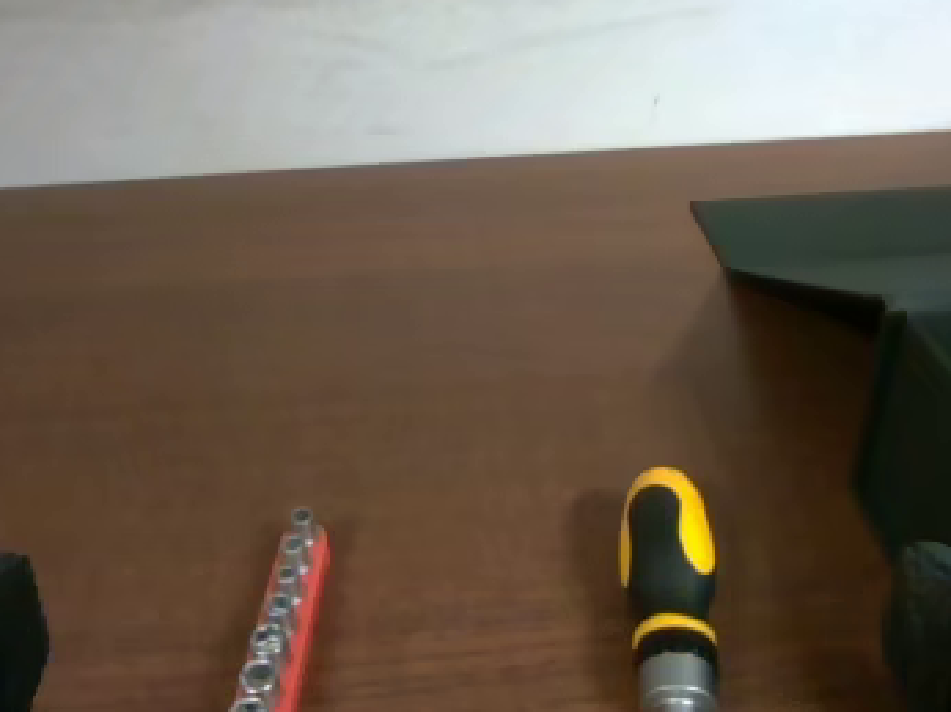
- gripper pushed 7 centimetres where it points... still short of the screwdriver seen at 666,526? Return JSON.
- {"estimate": true}
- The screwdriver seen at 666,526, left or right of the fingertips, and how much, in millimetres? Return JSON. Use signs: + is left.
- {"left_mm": -64}
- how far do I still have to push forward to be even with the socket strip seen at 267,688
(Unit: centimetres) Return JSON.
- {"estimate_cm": 10.5}
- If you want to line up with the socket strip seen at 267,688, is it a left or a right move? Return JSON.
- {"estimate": "left"}
